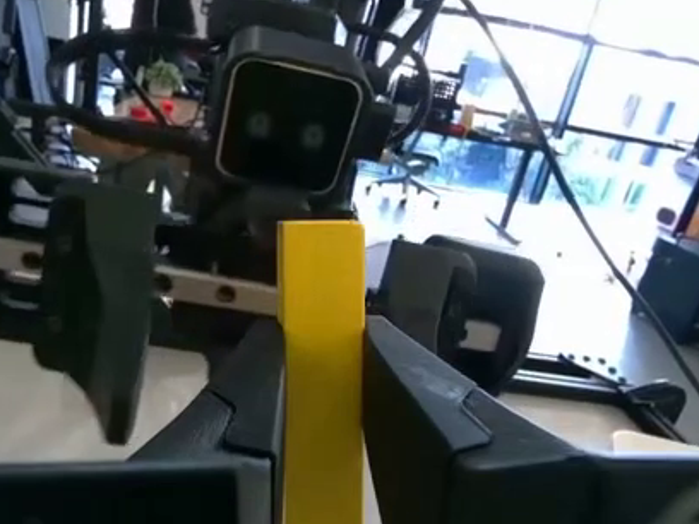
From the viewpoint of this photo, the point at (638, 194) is 455cm away.
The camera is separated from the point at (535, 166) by 466cm.
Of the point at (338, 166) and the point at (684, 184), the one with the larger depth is the point at (684, 184).
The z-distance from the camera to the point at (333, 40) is 22cm.
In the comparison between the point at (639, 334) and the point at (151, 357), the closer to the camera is the point at (151, 357).
